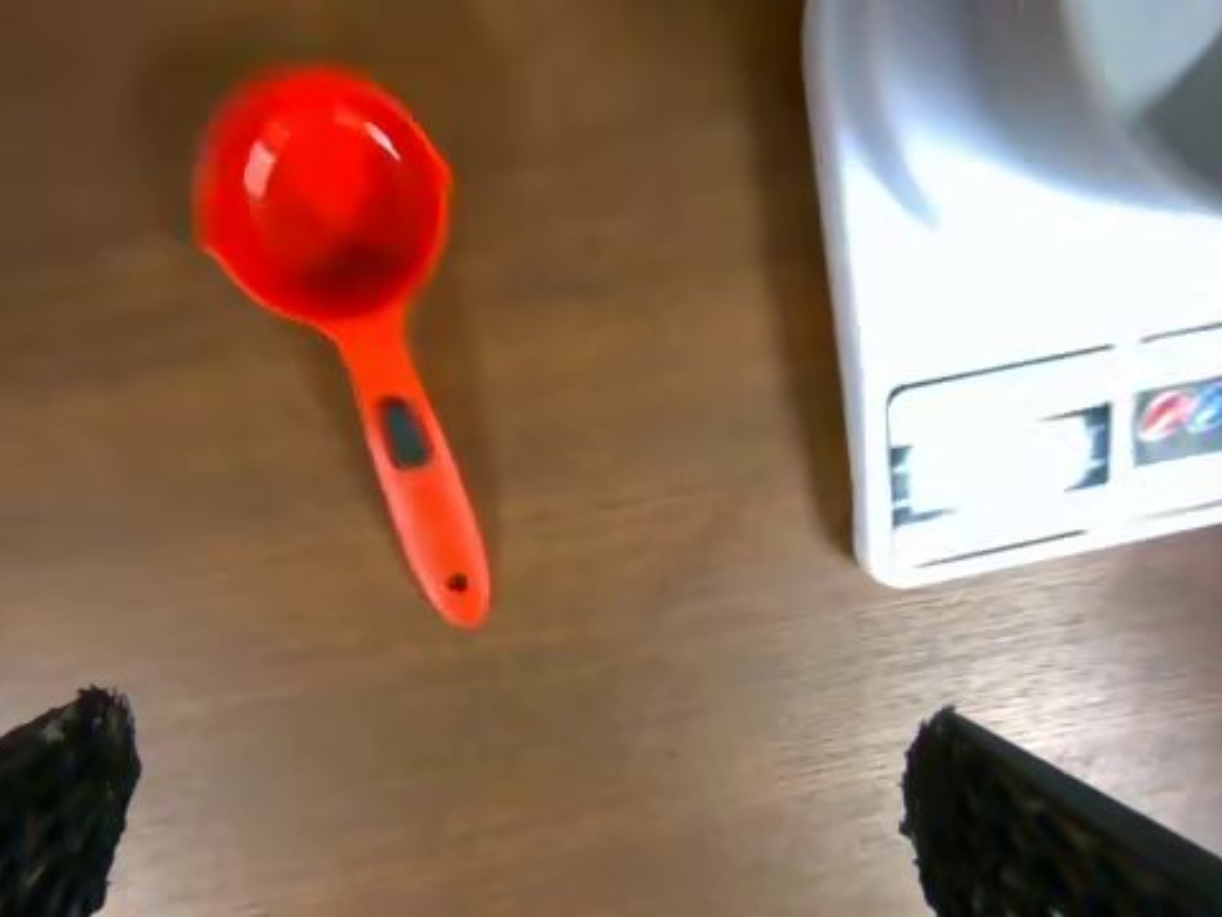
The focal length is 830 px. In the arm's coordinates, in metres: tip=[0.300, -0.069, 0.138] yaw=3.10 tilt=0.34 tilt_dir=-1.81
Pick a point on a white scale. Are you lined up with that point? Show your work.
White scale: pixel (1085, 182)
Going straight down, the gripper lands at: (496, 510)
Offset right in the picture ≈ 0.134 m
Offset up in the picture ≈ 0.088 m
Picture right, in the arm's axes = (cos(yaw), sin(yaw)) = (cos(3.10), sin(3.10)) = (-0.999, 0.042)
Picture up, in the arm's axes = (-sin(yaw), cos(yaw)) = (-0.042, -0.999)
Move = offset right * picture right + offset up * picture up = 0.134 * (-0.999, 0.042) + 0.088 * (-0.042, -0.999) = (-0.138, -0.082) m
Goal = tip + move = (0.300, -0.069) + (-0.138, -0.082) = (0.162, -0.151) m
Length of the move = sqrt((-0.138)^2 + (-0.082)^2) = 0.161 m
Lined up (within 0.02 m)? 0.161 >= 0.02, so no
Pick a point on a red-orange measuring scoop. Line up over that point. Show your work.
Red-orange measuring scoop: pixel (322, 179)
Going straight down, the gripper lands at: (496, 510)
Offset right in the picture ≈ -0.047 m
Offset up in the picture ≈ 0.092 m
Picture right, in the arm's axes = (cos(yaw), sin(yaw)) = (cos(3.10), sin(3.10)) = (-0.999, 0.042)
Picture up, in the arm's axes = (-sin(yaw), cos(yaw)) = (-0.042, -0.999)
Move = offset right * picture right + offset up * picture up = -0.047 * (-0.999, 0.042) + 0.092 * (-0.042, -0.999) = (0.043, -0.094) m
Goal = tip + move = (0.300, -0.069) + (0.043, -0.094) = (0.343, -0.163) m
Length of the move = sqrt(0.043^2 + (-0.094)^2) = 0.103 m
Already lined up (within 0.02 m)? 0.103 >= 0.02, so no
